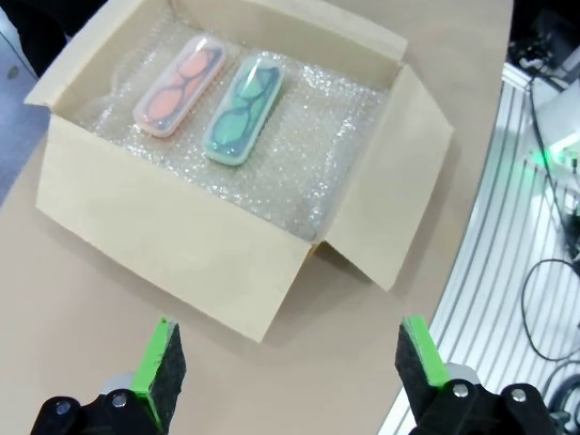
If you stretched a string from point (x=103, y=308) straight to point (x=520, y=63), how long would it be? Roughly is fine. 1.99 metres
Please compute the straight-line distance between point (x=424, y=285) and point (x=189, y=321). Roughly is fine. 0.29 metres
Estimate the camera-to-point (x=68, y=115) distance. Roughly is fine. 0.43 metres
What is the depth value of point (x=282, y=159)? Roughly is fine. 0.49 metres
